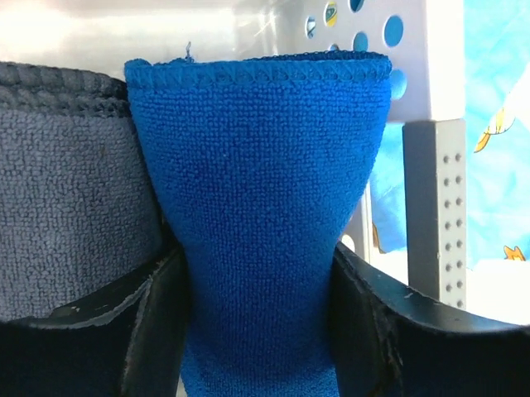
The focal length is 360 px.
| the grey towel at pixel 45,202 lateral side | Left. |
| the royal blue towel at pixel 262,127 distance from fingertips | 0.078 metres. |
| the grey towel at pixel 45,202 depth (from camera) | 0.095 metres. |
